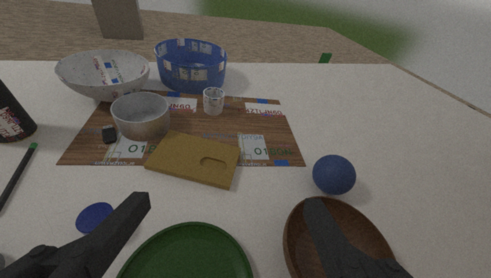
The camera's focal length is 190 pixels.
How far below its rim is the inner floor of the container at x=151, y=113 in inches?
1.7 inches

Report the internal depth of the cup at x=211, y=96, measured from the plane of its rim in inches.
1.6 inches

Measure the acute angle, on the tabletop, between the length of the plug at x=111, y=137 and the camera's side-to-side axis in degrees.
59°

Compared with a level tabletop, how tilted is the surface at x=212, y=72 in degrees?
88°

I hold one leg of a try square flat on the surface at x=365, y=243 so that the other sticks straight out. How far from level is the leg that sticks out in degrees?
32°

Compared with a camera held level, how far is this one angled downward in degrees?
44°

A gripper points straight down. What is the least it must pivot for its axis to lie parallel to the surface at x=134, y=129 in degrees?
2°

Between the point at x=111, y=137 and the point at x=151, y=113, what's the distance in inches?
3.6 inches

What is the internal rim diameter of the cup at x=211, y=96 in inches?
1.6 inches

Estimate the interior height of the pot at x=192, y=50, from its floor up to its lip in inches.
2.7 inches

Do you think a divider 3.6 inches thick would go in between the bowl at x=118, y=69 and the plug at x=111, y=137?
No

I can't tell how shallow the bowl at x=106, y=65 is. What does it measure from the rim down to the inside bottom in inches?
2.3 inches

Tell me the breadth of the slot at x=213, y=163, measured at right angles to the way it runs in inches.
0.9 inches

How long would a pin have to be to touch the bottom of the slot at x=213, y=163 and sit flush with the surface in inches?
0.2 inches

